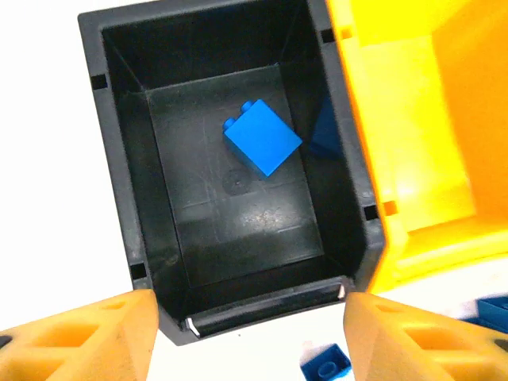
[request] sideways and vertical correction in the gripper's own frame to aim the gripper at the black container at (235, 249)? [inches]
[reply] The alignment correction needed for the black container at (235, 249) in the end effector's frame is 0.4 in to the left and 2.4 in down.
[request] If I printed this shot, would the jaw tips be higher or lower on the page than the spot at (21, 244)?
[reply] In the shot, the jaw tips appear lower than the spot at (21, 244).
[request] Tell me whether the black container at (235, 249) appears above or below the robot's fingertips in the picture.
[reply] In the picture, the black container at (235, 249) is above the robot's fingertips.
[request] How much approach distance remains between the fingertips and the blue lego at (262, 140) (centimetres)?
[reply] The axial distance from the jaws to the blue lego at (262, 140) is 11.8 cm.
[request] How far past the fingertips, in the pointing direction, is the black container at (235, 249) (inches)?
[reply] Along where the gripper points, the separation between its tips and the black container at (235, 249) is 4.4 in.
